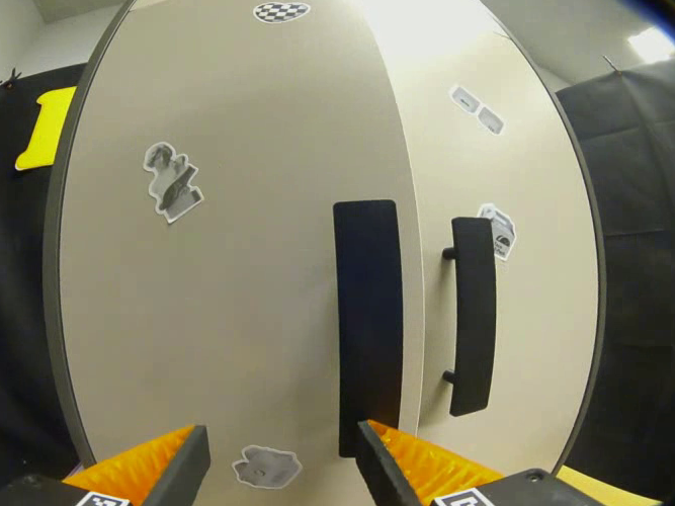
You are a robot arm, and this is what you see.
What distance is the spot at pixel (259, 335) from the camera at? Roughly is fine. About 17 centimeters.
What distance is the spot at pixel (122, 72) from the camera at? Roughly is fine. About 20 centimeters.
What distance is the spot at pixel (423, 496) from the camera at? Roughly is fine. About 7 centimeters.
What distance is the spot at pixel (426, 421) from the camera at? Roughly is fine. About 21 centimeters.
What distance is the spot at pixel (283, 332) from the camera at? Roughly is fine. About 17 centimeters.
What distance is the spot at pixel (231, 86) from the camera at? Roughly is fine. About 19 centimeters.
